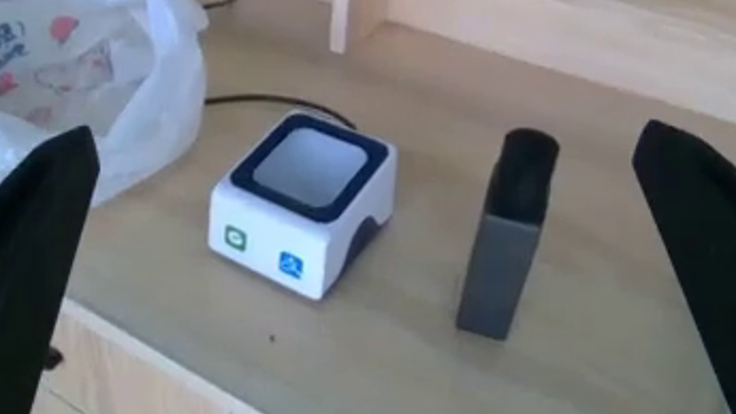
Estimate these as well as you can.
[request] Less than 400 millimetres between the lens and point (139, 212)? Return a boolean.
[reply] False
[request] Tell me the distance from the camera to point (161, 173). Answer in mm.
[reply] 554 millimetres.
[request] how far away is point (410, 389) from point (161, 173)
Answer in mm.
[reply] 267 millimetres.
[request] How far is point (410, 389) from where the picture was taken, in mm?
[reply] 422 millimetres.
